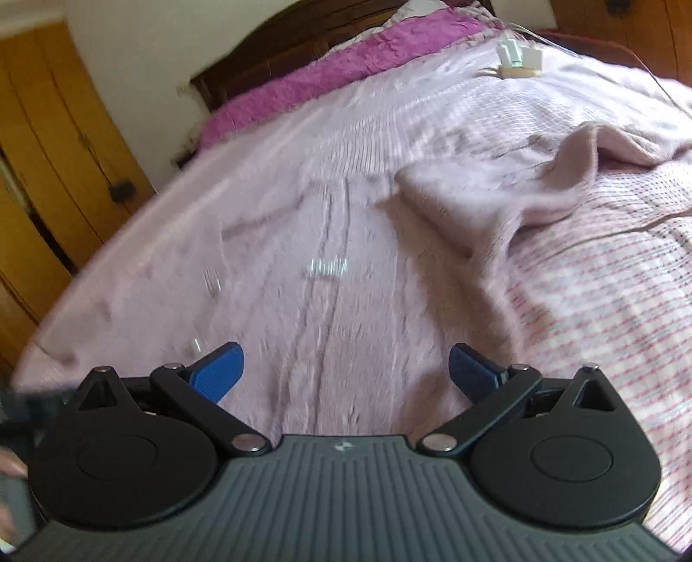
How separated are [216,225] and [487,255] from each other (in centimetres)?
37.0

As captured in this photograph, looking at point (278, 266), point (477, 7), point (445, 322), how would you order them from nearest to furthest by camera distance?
point (445, 322) → point (278, 266) → point (477, 7)

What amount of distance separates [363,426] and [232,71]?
7.810 ft

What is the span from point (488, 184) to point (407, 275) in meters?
0.102

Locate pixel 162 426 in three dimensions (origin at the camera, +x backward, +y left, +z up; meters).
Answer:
(-0.055, 0.039, -0.033)

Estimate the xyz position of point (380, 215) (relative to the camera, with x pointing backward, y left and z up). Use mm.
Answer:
(-277, -31, 48)

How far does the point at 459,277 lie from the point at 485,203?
2.09 inches

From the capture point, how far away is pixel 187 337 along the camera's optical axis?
25.0 cm

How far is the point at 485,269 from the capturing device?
0.165 meters

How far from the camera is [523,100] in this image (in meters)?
0.357

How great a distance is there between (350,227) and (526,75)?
642 millimetres

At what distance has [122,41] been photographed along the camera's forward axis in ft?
5.345

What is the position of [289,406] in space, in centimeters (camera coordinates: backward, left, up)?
(-17.0, 3.1, -7.7)

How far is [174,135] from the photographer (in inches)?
87.16

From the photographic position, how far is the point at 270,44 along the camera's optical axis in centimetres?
171.9

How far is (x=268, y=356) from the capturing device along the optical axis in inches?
8.03

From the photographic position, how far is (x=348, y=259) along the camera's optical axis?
0.809 feet

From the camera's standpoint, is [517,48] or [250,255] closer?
[250,255]

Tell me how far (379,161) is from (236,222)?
19.6 centimetres

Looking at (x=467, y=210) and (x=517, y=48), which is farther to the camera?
(x=517, y=48)

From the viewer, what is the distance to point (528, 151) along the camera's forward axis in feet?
0.821

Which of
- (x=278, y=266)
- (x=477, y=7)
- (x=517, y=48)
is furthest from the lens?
(x=477, y=7)

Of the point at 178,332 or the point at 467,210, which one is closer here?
the point at 467,210
